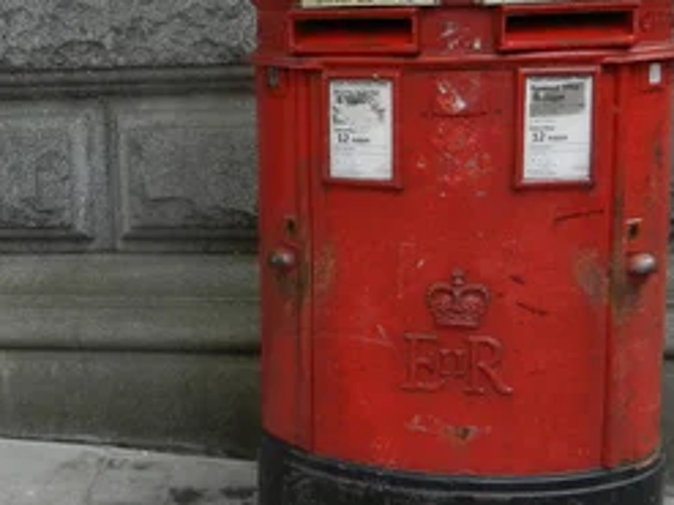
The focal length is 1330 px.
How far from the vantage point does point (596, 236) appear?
2902mm

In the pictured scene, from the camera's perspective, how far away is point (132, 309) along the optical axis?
420 cm

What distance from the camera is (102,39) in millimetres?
4126

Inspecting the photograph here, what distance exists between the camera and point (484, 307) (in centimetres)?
290

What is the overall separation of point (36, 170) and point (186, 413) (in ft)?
3.02

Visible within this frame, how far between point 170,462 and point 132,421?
20 centimetres

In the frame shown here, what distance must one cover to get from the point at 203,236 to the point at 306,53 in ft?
4.70

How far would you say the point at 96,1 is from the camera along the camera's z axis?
4.11m

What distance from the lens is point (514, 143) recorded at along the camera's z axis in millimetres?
2811

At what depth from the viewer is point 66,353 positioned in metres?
4.23

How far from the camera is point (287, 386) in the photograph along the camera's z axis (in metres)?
3.15

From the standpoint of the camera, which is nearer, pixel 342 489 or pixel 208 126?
pixel 342 489

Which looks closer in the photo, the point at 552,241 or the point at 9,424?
the point at 552,241

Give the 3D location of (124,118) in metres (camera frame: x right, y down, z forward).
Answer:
(-0.68, -0.43, 4.19)

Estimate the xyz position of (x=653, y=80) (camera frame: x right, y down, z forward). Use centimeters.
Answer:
(67, -37, 290)

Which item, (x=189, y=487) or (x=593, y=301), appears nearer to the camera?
(x=593, y=301)

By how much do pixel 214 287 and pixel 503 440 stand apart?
147 centimetres

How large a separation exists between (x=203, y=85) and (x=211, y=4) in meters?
0.26

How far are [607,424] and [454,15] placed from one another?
0.97 metres

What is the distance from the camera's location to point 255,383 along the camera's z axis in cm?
414

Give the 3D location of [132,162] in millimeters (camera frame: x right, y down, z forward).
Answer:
(-651, -286, 4199)
